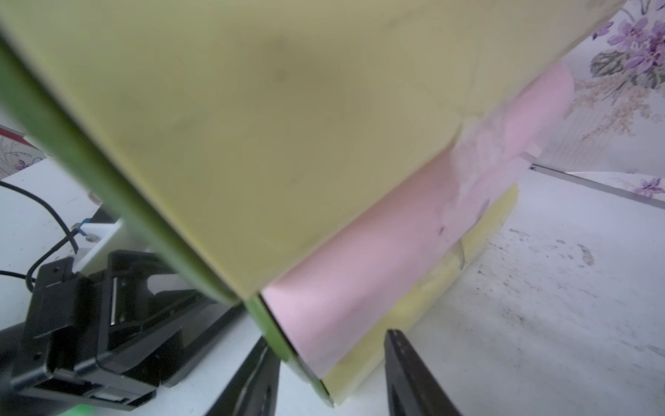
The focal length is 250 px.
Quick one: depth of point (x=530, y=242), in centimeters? 23.7
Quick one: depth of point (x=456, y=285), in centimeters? 21.8
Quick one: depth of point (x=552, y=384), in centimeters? 17.0
